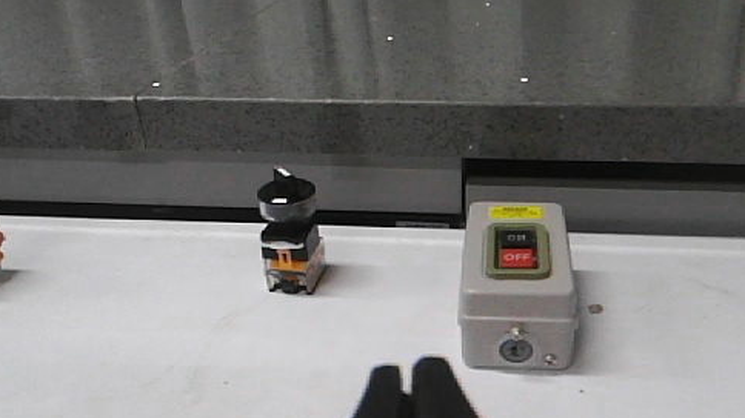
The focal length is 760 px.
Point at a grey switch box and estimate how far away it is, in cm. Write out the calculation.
Location: (519, 318)
Opposite edges: (461, 284), (575, 287)
Apparent size = √((575 - 461)² + (287 - 284)²) = 114 px
Physical size ≈ 5.6 cm
Depth = focal length × physical size / apparent size = 760 × 5.6 / 114 = 37.3 cm
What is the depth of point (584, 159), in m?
0.490
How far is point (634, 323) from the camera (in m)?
0.430
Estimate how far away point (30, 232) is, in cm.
55.3
